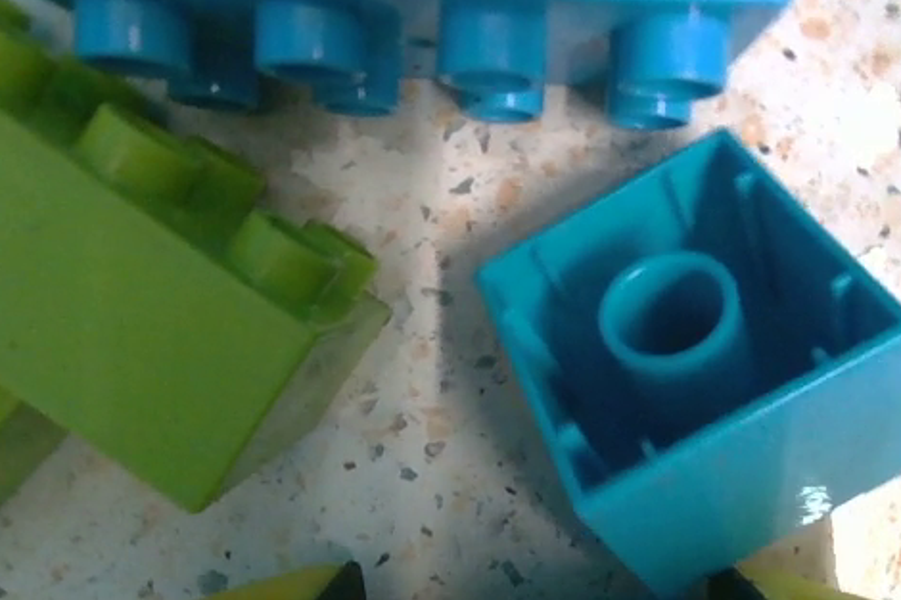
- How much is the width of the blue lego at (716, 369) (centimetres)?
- About 3.2 cm.
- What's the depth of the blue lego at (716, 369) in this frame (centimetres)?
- About 7.2 cm.
